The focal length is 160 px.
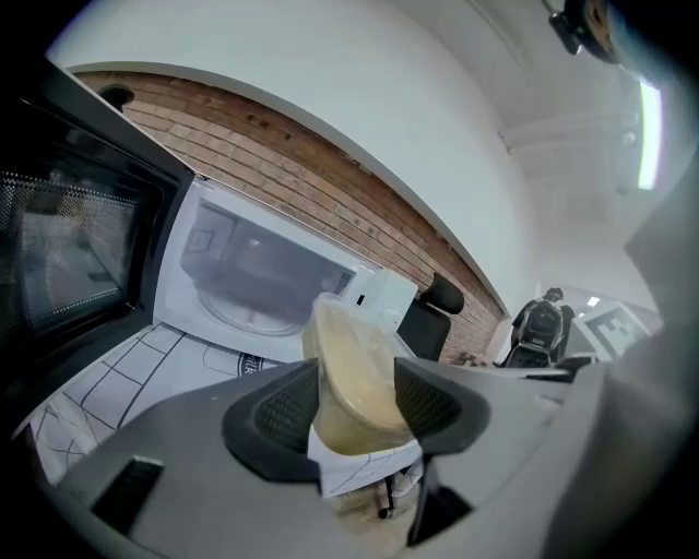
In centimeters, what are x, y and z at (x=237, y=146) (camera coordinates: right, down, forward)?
(-45.1, -52.5, 47.1)

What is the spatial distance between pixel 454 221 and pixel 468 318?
1018 millimetres

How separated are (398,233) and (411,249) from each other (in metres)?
0.13

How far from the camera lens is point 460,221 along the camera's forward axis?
0.83 m

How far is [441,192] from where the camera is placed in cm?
73.3

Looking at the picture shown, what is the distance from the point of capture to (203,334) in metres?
0.21

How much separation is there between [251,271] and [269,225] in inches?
11.82

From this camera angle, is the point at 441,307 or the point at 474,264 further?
the point at 474,264

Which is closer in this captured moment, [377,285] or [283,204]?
[377,285]

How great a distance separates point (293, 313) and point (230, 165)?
0.63m

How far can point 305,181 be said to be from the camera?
0.61 metres

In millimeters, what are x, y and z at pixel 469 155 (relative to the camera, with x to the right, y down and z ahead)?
(758, -797, 779)

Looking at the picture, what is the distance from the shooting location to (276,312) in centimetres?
36.6

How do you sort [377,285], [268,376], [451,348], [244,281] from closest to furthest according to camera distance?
[268,376], [377,285], [244,281], [451,348]

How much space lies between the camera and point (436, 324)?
919 mm

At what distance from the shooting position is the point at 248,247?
439 millimetres

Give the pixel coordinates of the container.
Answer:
(355,370)

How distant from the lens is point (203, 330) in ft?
0.68
